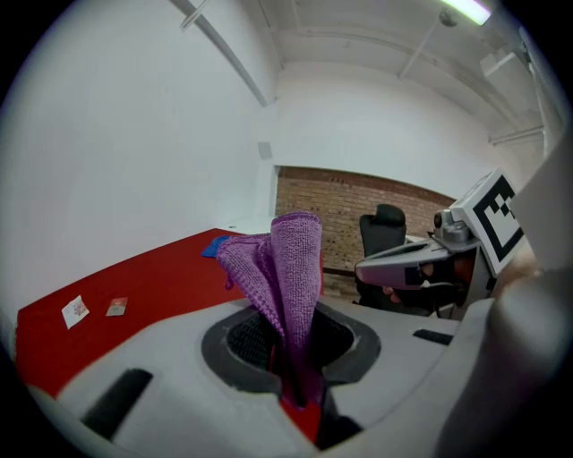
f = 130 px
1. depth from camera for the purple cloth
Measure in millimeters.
It's roughly 80 mm from the lens.
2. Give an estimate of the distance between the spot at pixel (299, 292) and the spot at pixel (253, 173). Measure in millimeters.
Roughly 1618 mm in a straight line.
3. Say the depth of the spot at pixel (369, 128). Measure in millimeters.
Looks like 1402 mm.
